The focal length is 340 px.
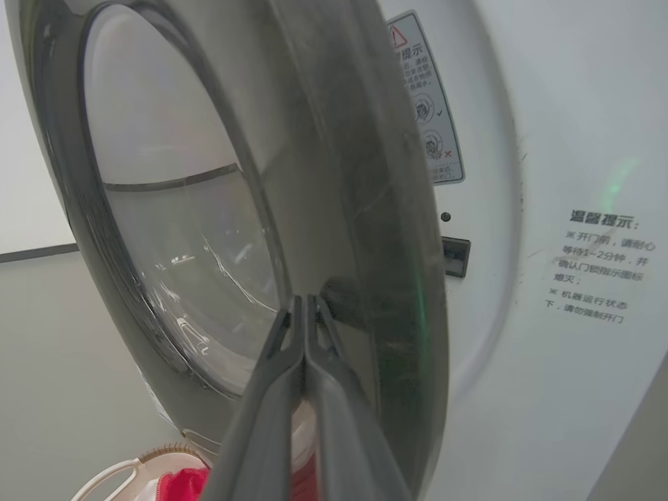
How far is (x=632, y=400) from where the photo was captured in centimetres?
14.2

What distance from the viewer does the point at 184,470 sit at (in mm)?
388

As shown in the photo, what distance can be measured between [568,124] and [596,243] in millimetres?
43

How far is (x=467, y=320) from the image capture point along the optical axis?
0.179 meters

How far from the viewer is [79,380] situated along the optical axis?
683 millimetres

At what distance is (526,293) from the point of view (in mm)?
147

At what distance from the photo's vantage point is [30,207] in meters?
1.176

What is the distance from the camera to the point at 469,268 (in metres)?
0.171

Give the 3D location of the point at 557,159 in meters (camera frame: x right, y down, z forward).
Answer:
(0.077, -0.031, 0.124)

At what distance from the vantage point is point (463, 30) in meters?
0.123

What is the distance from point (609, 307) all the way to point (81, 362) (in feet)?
3.143

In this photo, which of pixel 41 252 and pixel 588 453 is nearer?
pixel 588 453

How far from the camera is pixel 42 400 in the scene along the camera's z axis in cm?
63.1

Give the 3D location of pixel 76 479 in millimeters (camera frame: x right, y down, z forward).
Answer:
(-414, 374, 488)

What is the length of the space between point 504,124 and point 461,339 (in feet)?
0.355

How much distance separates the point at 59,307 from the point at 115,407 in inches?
21.92

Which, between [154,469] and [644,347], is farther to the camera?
[154,469]

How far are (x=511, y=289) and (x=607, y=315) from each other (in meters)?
0.033

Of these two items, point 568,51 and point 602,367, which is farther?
point 602,367

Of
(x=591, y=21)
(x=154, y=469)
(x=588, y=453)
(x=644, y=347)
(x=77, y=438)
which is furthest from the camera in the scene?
(x=77, y=438)

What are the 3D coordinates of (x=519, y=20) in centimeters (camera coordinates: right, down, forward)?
(6.0, -7.5, 11.4)

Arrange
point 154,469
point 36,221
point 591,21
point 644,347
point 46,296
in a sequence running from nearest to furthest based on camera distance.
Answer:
point 591,21 < point 644,347 < point 154,469 < point 46,296 < point 36,221

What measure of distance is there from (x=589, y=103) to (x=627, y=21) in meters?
0.023
